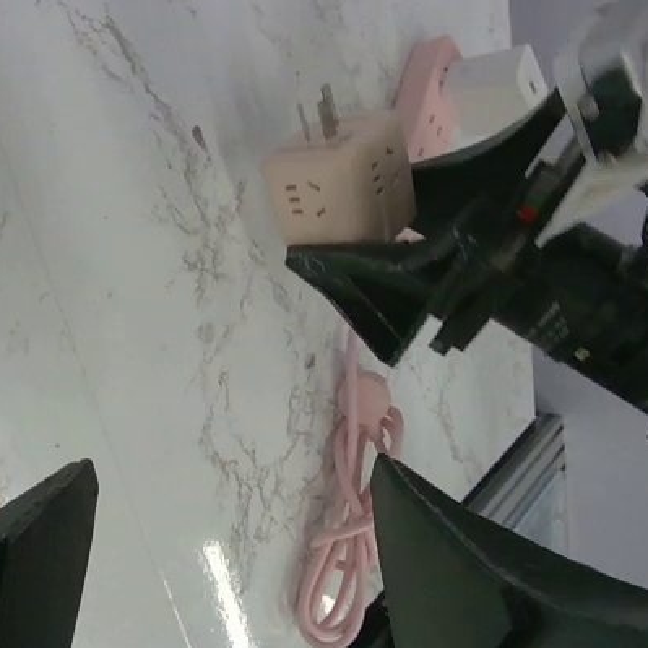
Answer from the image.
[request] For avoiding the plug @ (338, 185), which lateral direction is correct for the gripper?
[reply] left
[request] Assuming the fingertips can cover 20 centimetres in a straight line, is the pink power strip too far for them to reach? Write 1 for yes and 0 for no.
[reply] 1
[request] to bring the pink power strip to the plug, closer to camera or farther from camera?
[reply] closer
